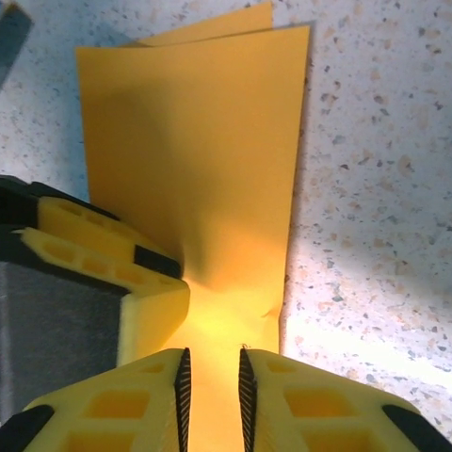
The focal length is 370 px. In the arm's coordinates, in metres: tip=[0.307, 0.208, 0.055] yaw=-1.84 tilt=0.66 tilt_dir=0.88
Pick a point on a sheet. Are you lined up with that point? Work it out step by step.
Sheet: pixel (199, 141)
Spot straight below the gripper: (291, 304)
Offset right in the image ≈ -0.038 m
Offset up in the image ≈ 0.057 m
Image right, in the arm's axes = (cos(yaw), sin(yaw)) = (cos(-1.84), sin(-1.84)) = (-0.266, -0.964)
Image up, in the arm's axes = (-sin(yaw), cos(yaw)) = (0.964, -0.266)
Move = offset right × image right + offset up × image up = -0.038 × (-0.266, -0.964) + 0.057 × (0.964, -0.266) = (0.065, 0.021) m
New position = tip + move = (0.307, 0.208) + (0.065, 0.021) = (0.372, 0.229) m
Length of the move = √(0.065² + 0.021²) = 0.068 m
Lined up (within 0.02 m)? 0.068 ≥ 0.02, so no
